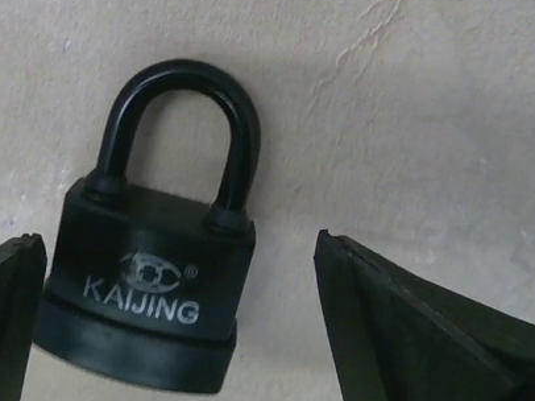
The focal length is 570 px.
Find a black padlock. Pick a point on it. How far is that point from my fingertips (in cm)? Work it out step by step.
Where the fingertips would meet: pixel (178, 275), depth ≈ 14.6 cm
Black padlock: pixel (152, 252), depth ≈ 14.8 cm
Forward = object depth - fingertip depth = 14.8 - 14.6 = 0.2 cm
Right of the fingertips ≈ -0.7 cm
Down from the fingertips ≈ -0.5 cm
Total distance = √(forward² + right² + down²) = √(0.2² + (-0.7)² + (-0.5)²) = 0.9 cm
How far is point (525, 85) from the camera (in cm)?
15.4
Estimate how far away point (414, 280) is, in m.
0.105
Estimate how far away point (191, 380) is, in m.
0.157
